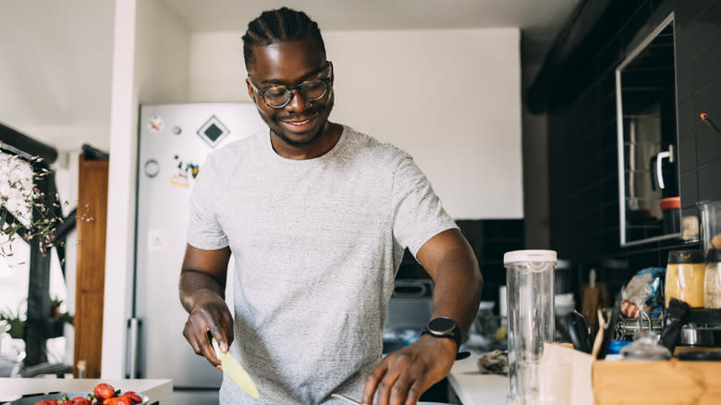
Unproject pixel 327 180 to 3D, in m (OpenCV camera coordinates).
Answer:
(-0.06, -0.04, 1.21)

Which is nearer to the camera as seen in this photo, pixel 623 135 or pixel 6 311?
pixel 623 135

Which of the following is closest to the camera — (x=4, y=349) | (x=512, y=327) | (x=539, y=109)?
(x=512, y=327)

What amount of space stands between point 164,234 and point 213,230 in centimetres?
183

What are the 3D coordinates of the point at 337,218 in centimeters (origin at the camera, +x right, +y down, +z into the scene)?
(-4, 3, 118)

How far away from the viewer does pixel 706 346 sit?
4.48 ft

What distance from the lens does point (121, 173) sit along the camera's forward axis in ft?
9.91

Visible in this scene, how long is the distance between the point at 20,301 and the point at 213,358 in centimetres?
570

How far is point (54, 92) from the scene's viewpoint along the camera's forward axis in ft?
17.3

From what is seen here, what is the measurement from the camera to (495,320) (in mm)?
2924

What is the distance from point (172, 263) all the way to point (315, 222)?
197cm

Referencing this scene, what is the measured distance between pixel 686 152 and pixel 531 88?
2.07 m

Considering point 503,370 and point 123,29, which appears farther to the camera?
point 123,29

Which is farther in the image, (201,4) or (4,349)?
(4,349)

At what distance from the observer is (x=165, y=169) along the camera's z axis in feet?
10.0

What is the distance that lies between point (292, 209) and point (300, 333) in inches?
8.6

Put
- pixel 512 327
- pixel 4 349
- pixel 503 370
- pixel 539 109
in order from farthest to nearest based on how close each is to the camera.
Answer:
pixel 4 349
pixel 539 109
pixel 503 370
pixel 512 327

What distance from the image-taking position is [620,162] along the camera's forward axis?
10.3ft

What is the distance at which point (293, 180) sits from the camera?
4.00 feet

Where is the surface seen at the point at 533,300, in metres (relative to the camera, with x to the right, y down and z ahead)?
(0.27, 0.15, 1.06)

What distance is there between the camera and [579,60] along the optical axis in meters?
3.57

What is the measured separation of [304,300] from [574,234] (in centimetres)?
319

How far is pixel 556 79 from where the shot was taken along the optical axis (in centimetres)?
381
